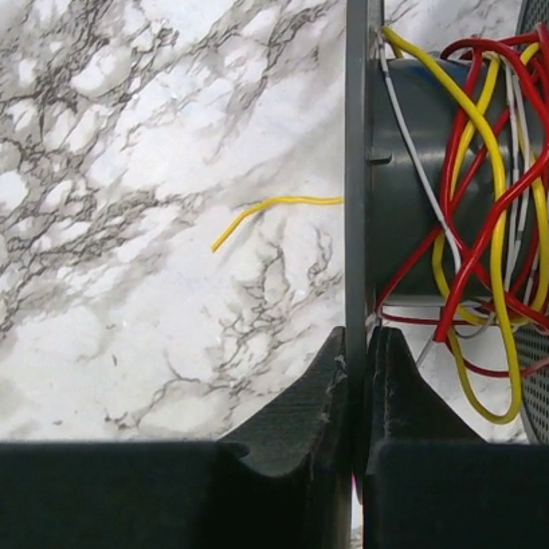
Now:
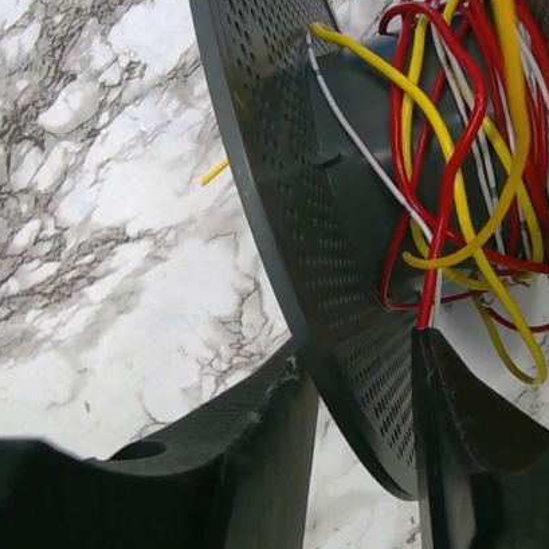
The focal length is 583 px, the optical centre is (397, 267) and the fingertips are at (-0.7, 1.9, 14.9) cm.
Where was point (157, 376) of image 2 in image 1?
[182, 335]
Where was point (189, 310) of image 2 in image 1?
[214, 274]
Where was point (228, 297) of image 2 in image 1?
[252, 263]
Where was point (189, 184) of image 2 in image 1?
[217, 153]
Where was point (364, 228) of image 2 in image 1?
[391, 231]
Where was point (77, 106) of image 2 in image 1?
[109, 70]
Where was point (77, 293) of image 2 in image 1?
[106, 252]
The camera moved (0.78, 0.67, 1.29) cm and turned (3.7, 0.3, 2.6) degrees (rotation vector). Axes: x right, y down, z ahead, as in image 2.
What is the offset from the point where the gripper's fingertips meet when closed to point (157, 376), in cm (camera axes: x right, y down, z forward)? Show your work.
Same point in image 1: (182, 335)
Lens distortion: small
With the camera's turn undone = (182, 335) rotated by (-3.7, -0.3, -2.6) degrees = (181, 384)
Disparity in x = 181 - 157 = 24 px
Pixels from centre = 181 - 397 = -216 px
Depth = (focal length × move right - pixels from centre × move ahead) / disparity = (583 × 0.78 - (-216) × 1.29) / 24 = (454.74 - (-278.64)) / 24 = 733.38 / 24 = 30.6 cm
Right of the camera = (x - centre x) × depth / focal length = (157 - 397) × 30.6 / 583 = -12.6 cm
Down from the camera = (y - centre y) × depth / focal length = (376 - 267) × 30.6 / 583 = 5.7 cm
From the fingertips = (right, down, depth) - fingertips = (-12.6, 5.7, 30.6) - (-0.7, 1.9, 14.9) = (-11.9, 3.8, 15.7) cm
Between the fingers? no
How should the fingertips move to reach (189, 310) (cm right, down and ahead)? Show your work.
Same point in image 1: (214, 274)
Lens distortion: small
With the camera's turn undone = (214, 274) rotated by (-3.7, -0.3, -2.6) degrees = (211, 320)
Disparity in x = 211 - 189 = 22 px
Pixels from centre = 211 - 397 = -186 px
Depth = (focal length × move right - pixels from centre × move ahead) / disparity = (583 × 0.78 - (-186) × 1.29) / 22 = (454.74 - (-239.94)) / 22 = 694.68 / 22 = 31.6 cm
Right of the camera = (x - centre x) × depth / focal length = (189 - 397) × 31.6 / 583 = -11.3 cm
Down from the camera = (y - centre y) × depth / focal length = (310 - 267) × 31.6 / 583 = 2.3 cm
From the fingertips = (right, down, depth) - fingertips = (-11.3, 2.3, 31.6) - (-0.7, 1.9, 14.9) = (-10.6, 0.4, 16.7) cm
Between the fingers? no
